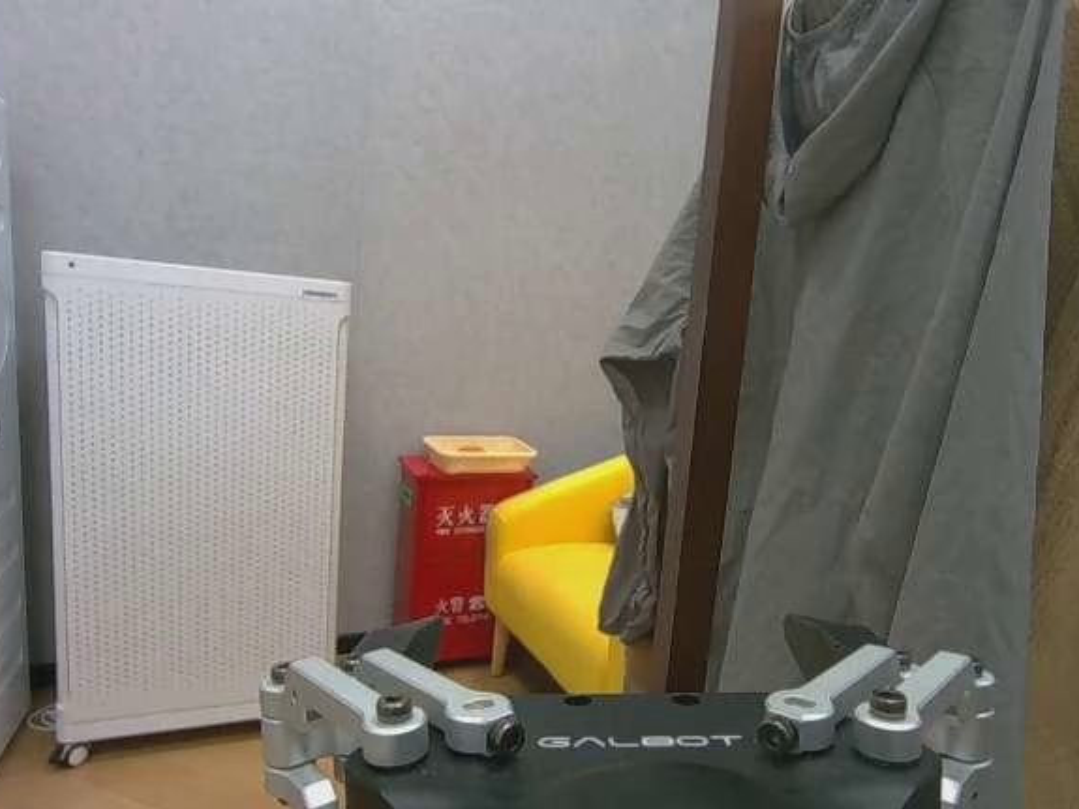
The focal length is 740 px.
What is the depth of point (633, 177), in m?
2.28
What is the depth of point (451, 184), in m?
2.05
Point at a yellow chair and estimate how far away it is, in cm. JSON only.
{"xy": [558, 592], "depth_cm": 177.4}
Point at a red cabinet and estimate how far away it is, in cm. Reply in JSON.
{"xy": [453, 552], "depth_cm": 208.0}
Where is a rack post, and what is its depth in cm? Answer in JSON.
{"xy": [715, 338], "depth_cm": 70.9}
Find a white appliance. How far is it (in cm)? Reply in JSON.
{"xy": [190, 488], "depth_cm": 157.8}
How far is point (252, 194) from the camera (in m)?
1.84
